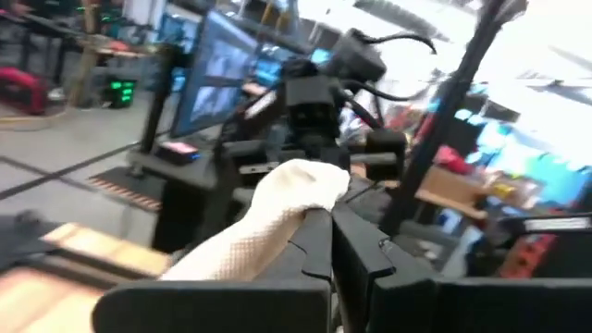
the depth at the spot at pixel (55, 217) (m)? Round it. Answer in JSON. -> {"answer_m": 2.0}
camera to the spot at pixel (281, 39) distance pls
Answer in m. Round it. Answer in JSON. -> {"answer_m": 4.1}
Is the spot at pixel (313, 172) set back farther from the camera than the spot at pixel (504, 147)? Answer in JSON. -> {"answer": false}
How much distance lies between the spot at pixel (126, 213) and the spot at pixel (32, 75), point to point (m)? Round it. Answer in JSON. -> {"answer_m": 2.2}
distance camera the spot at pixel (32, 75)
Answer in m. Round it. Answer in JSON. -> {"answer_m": 3.2}
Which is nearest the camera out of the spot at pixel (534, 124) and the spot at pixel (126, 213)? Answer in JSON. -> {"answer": "spot at pixel (126, 213)"}
